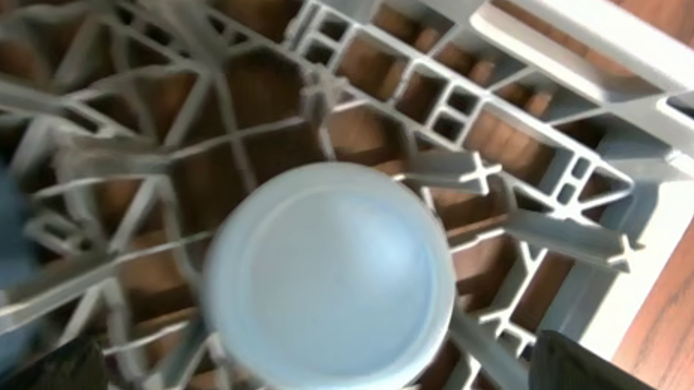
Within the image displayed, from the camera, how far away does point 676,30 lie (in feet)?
0.812

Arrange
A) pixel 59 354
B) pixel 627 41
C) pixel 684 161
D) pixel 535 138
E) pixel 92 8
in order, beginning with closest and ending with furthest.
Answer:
pixel 59 354, pixel 627 41, pixel 684 161, pixel 92 8, pixel 535 138

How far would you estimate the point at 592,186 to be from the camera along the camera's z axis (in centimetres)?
23.5

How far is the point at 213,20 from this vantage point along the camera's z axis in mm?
224

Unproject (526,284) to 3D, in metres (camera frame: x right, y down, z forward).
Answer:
(0.084, 0.042, 0.233)

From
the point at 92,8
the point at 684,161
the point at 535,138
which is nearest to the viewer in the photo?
the point at 684,161

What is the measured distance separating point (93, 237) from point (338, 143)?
0.397ft

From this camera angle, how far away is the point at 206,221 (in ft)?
0.752

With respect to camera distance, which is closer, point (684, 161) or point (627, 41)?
point (627, 41)

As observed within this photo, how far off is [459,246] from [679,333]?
0.440ft

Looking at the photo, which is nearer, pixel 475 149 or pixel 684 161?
pixel 684 161

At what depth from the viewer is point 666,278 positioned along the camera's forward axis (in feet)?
0.839

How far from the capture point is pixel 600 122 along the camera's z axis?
0.227m

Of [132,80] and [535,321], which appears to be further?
[535,321]

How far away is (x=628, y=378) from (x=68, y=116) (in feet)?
0.745

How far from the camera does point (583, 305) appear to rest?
0.228m

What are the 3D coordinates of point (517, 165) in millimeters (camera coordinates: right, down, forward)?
(83, -14, 242)

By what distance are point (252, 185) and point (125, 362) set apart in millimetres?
101

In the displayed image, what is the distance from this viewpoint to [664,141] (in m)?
0.181

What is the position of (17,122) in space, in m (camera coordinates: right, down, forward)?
(-0.150, -0.033, 0.212)

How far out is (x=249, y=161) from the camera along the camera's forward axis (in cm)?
22.9

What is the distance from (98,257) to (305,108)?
0.112 m

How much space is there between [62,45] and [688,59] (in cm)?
24.3
